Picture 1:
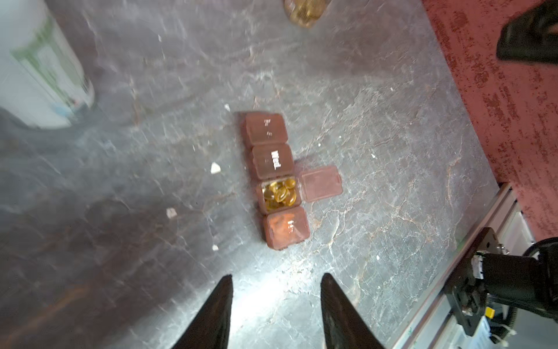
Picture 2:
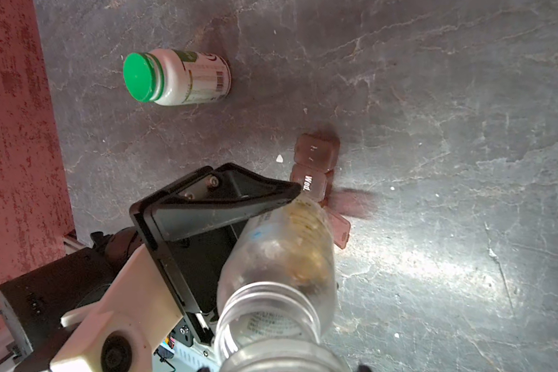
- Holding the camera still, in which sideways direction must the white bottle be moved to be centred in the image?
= right
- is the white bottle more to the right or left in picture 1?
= left
